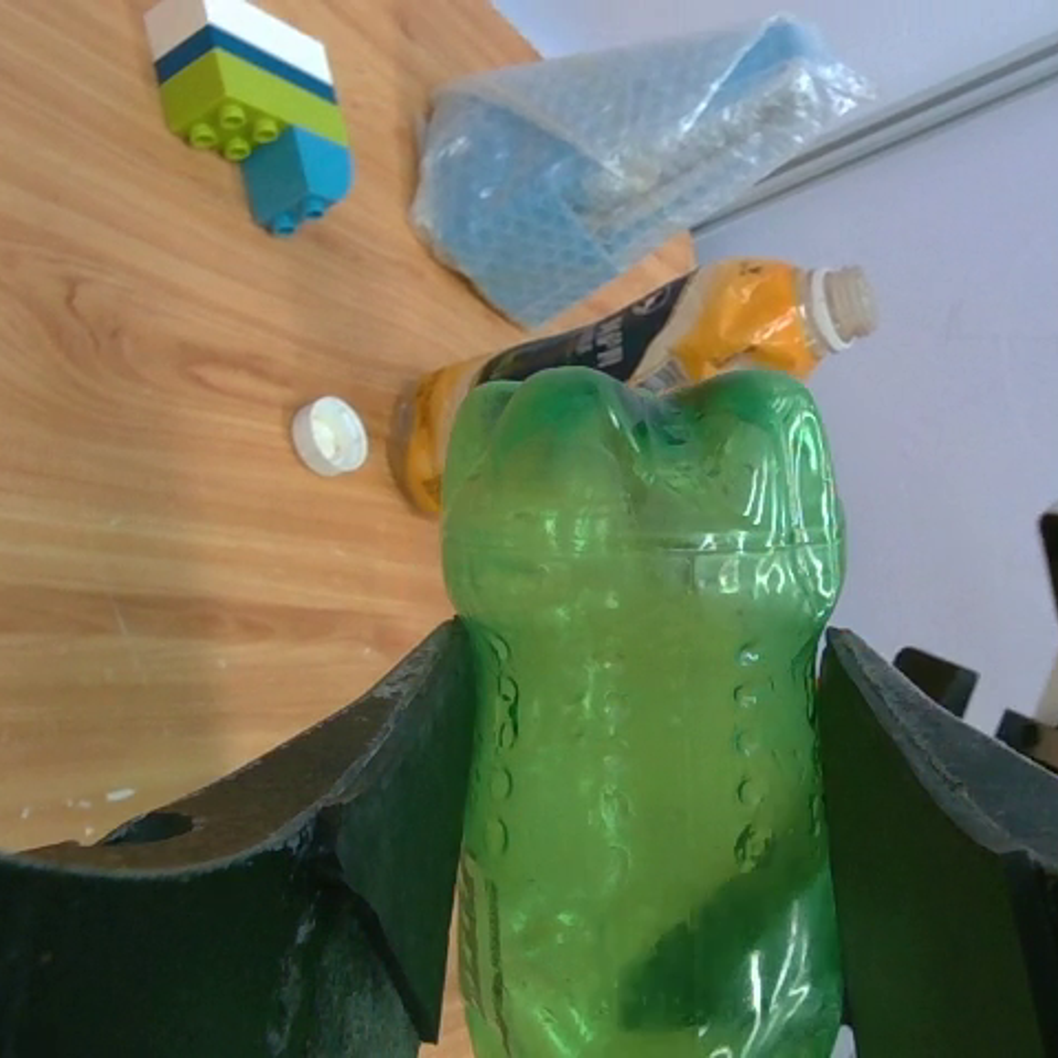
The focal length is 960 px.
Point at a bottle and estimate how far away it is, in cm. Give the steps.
Location: (642, 505)
Opposite edges: (479, 713), (814, 713)
Apparent span = 814 - 479 = 335 px
Physical span ≈ 4.5 cm
Distance from the camera = focal length * physical span / apparent span = 960 * 4.5 / 335 = 12.9 cm
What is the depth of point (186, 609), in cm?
31.0
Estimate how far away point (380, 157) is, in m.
0.48
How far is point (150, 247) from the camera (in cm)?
33.4
